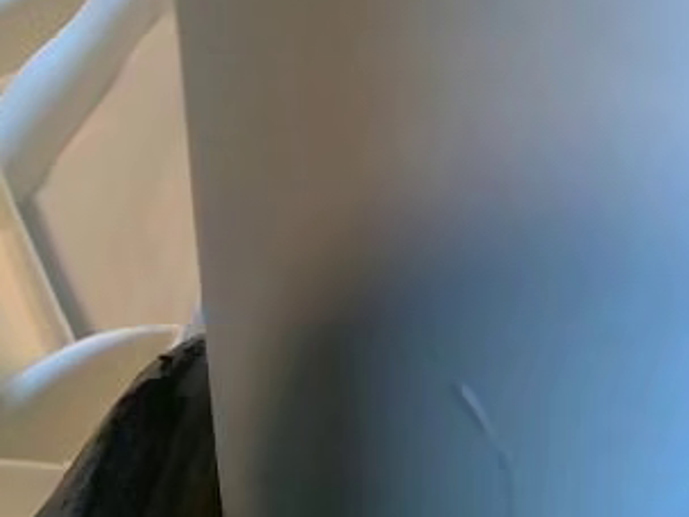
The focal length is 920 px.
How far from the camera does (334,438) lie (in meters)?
0.055

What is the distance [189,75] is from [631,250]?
0.028m

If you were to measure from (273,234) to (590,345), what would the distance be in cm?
1.9

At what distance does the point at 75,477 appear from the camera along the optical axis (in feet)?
0.216

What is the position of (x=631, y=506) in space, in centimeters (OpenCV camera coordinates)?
(1.7, 1.5, 5.5)

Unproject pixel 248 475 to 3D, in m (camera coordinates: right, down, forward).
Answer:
(-0.006, 0.014, 0.060)

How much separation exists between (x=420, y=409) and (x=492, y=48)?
0.067 ft

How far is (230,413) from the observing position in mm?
60

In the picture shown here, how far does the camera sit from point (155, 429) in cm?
6.7

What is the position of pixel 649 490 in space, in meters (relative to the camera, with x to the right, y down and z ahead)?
(0.018, 0.014, 0.055)

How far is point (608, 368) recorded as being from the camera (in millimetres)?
51

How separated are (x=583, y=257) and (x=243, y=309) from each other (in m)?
0.020

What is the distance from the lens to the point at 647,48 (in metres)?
0.047

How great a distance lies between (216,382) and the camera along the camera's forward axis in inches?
2.41

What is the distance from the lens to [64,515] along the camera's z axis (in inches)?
2.46

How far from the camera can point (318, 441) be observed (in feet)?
0.181
